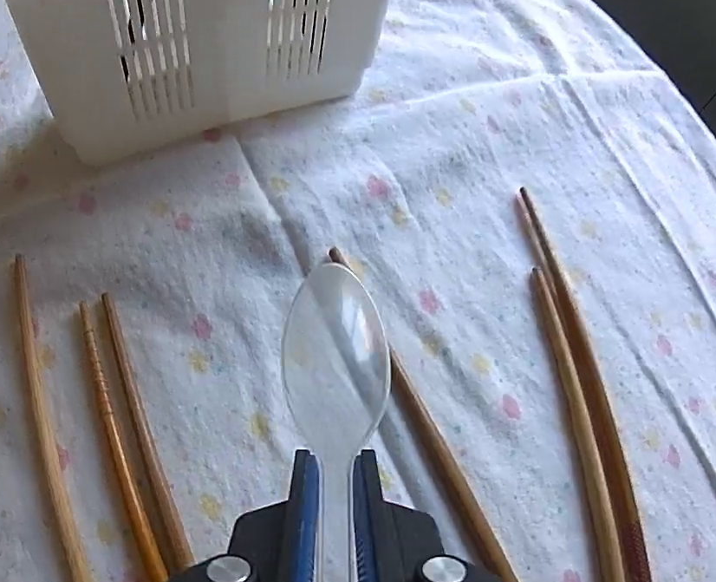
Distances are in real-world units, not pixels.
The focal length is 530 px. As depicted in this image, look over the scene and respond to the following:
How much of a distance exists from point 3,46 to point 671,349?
1.238 ft

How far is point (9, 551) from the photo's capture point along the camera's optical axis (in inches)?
5.36

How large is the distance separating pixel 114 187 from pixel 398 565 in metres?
0.182

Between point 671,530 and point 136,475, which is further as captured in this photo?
point 671,530

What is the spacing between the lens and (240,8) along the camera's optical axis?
6.45 inches

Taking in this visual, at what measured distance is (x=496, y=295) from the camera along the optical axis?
20.6cm

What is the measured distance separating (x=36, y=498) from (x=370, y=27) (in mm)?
216

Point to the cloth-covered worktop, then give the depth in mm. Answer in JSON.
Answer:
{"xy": [667, 186], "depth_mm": 255}

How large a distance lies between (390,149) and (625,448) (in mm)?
158

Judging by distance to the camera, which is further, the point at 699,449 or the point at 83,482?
the point at 699,449

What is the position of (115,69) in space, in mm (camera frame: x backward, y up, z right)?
(-163, 80, -83)

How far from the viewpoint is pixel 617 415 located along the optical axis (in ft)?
0.636

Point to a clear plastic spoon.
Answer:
(336, 353)

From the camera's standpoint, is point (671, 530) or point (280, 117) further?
point (280, 117)

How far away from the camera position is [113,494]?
0.152m

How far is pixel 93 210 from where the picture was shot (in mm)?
193

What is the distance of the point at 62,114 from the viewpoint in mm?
169

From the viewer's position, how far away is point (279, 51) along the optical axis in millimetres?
192

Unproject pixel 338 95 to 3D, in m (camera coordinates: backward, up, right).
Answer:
(-0.235, 0.090, -0.008)
